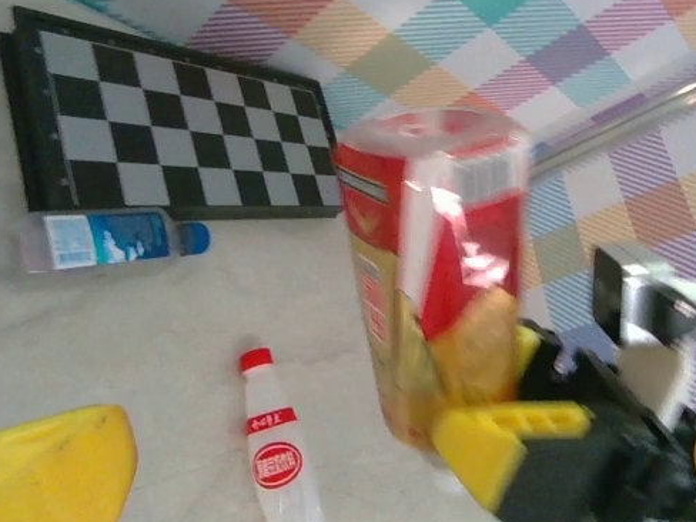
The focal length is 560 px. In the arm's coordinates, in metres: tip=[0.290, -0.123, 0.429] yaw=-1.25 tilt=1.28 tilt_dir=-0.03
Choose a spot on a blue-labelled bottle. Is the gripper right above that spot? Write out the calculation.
Blue-labelled bottle: at (104, 238)
Going straight down, the gripper lands: left of the picture
Gap right in the picture ~ 0.036 m
Gap up in the picture ~ 0.227 m
Picture right, in the arm's axes = (cos(yaw), sin(yaw)) = (cos(-1.25), sin(-1.25)) = (0.315, -0.949)
Picture up, in the arm's axes = (-sin(yaw), cos(yaw)) = (0.949, 0.315)
Move = gap right * picture right + gap up * picture up = 0.036 * (0.315, -0.949) + 0.227 * (0.949, 0.315) = (0.227, 0.037) m
Goal = tip + move = (0.290, -0.123) + (0.227, 0.037) = (0.517, -0.086) m
Distance to move = sqrt(0.227**2 + 0.037**2) = 0.230 m
Lined up (within 0.02 m)? 0.230 >= 0.02, so no
